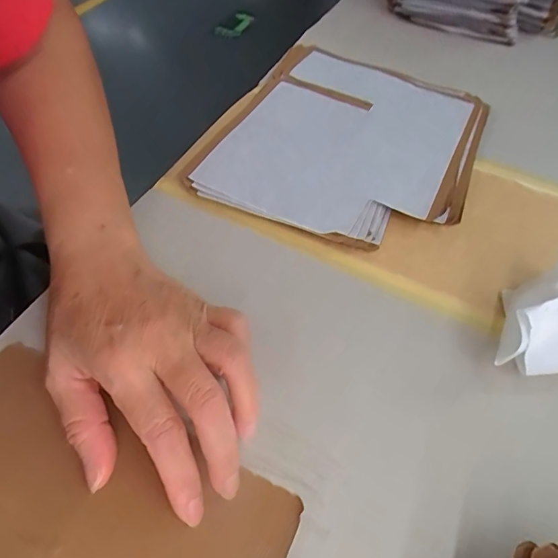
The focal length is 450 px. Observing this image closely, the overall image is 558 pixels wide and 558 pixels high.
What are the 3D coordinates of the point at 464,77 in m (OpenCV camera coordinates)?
(0.261, -0.283, 0.628)

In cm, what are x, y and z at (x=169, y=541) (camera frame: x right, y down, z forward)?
(-5.3, 12.6, 21.4)

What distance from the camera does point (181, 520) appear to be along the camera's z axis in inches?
8.60

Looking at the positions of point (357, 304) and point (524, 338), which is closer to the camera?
point (524, 338)

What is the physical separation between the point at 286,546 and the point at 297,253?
184mm

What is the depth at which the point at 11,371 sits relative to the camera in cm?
24.8

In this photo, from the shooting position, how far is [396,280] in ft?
1.044

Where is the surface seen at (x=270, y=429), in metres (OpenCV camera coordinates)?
(-0.005, 0.084, 0.250)

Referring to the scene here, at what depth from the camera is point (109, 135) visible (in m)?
0.316

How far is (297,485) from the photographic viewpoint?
234 mm

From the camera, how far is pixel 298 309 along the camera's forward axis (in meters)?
0.313

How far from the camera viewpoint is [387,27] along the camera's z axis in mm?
557

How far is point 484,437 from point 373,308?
10.1 cm

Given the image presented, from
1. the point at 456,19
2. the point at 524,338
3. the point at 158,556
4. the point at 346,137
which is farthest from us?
the point at 456,19

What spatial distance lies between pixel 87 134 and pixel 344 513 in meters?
0.280

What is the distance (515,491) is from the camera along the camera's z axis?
257 mm

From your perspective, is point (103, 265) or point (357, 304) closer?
point (103, 265)

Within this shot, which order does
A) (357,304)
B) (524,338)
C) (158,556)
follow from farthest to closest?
1. (357,304)
2. (524,338)
3. (158,556)

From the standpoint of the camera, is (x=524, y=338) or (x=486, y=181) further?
(x=486, y=181)

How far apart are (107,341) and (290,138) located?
0.784 ft

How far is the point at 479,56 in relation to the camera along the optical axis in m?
0.555

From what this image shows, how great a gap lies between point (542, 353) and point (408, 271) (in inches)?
3.90

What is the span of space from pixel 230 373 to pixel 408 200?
0.202m
